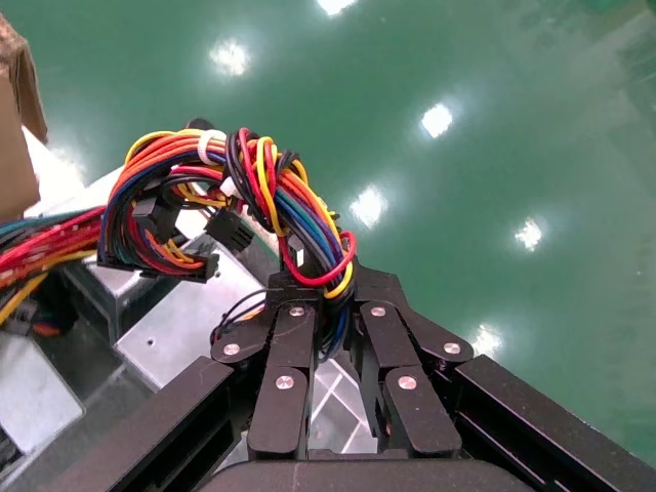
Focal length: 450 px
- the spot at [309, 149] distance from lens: 1.49m
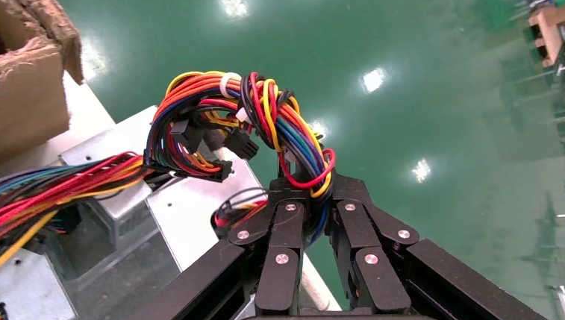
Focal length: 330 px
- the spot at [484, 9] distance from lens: 3.06m
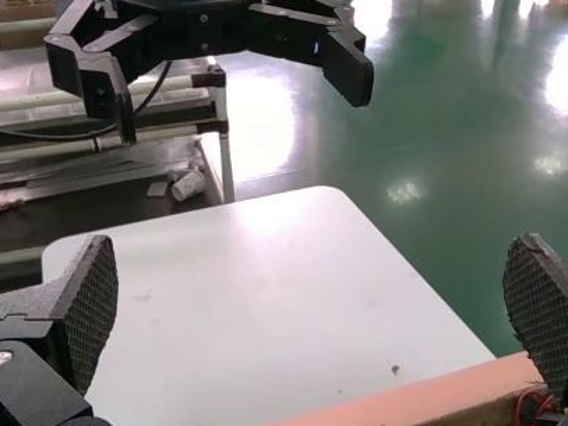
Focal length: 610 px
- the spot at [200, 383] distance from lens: 0.89m
